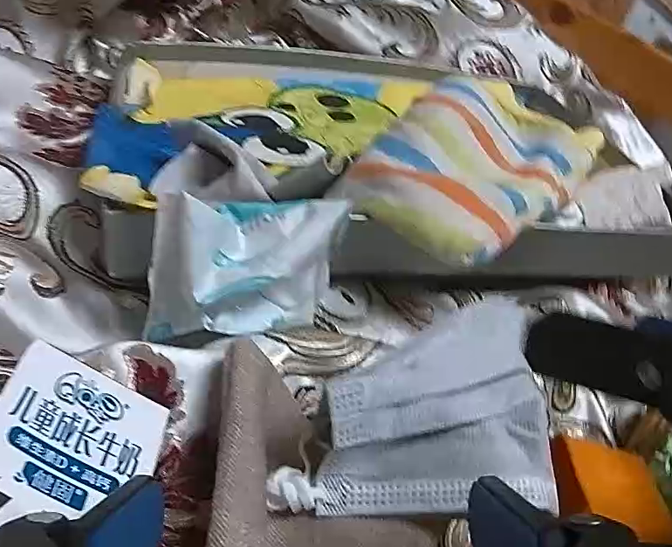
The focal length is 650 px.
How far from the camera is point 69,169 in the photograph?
35.3cm

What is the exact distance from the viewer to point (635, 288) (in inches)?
15.63

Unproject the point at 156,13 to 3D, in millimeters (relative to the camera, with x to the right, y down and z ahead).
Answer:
(-149, -223, 510)

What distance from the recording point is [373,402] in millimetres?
202

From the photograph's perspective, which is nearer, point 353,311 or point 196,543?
point 196,543

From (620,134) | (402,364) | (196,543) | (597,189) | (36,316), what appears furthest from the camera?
(620,134)

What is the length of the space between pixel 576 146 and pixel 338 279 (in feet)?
0.535

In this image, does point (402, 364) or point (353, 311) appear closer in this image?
point (402, 364)

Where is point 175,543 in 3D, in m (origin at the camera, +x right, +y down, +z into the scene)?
(-0.050, 0.084, 0.188)

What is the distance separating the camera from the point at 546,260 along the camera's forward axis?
1.137ft

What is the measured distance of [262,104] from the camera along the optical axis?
47.9 cm

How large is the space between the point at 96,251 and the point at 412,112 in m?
0.184

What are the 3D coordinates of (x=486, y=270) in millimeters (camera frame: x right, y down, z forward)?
(80, -2, 343)

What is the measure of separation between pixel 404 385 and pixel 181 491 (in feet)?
0.268

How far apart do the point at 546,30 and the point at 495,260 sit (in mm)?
408

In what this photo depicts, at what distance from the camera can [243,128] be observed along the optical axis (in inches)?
17.36

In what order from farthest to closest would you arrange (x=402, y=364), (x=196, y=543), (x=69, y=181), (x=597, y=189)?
(x=597, y=189), (x=69, y=181), (x=402, y=364), (x=196, y=543)

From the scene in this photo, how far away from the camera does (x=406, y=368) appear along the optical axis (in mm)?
212

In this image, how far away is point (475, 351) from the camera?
0.224 metres

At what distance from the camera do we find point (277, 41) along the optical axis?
62.4 centimetres

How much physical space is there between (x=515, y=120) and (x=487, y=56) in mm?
233

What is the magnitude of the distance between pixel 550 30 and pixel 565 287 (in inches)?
14.83

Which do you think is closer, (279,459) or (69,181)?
(279,459)
